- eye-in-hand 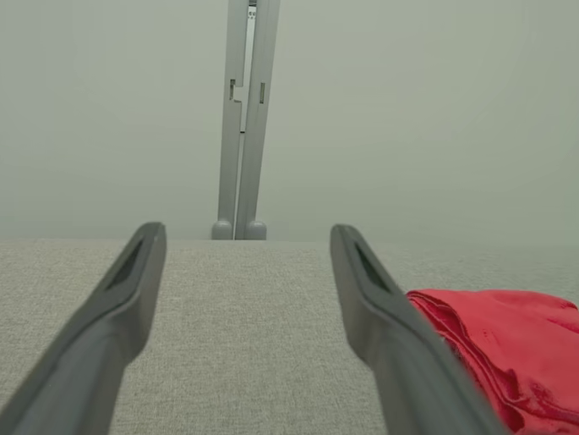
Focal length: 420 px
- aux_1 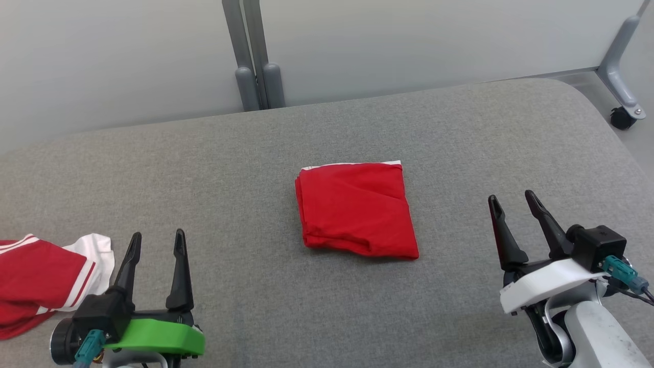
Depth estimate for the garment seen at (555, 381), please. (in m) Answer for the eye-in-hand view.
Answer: 0.237
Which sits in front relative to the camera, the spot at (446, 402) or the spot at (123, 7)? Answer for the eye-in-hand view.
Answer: spot at (446, 402)
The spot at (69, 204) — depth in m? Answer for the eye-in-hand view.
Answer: 0.702
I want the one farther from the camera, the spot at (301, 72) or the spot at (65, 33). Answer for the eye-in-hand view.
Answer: spot at (301, 72)
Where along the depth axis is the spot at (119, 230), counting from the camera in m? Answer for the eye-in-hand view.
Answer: 0.743
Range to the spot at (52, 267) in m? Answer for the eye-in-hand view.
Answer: 0.366
